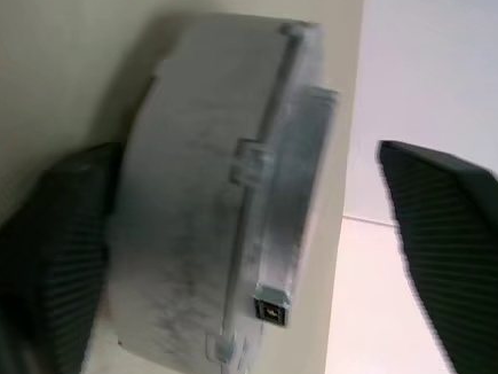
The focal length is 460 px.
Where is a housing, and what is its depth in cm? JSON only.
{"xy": [223, 219], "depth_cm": 8.1}
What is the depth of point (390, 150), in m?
0.098
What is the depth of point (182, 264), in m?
0.084
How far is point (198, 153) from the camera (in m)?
0.085
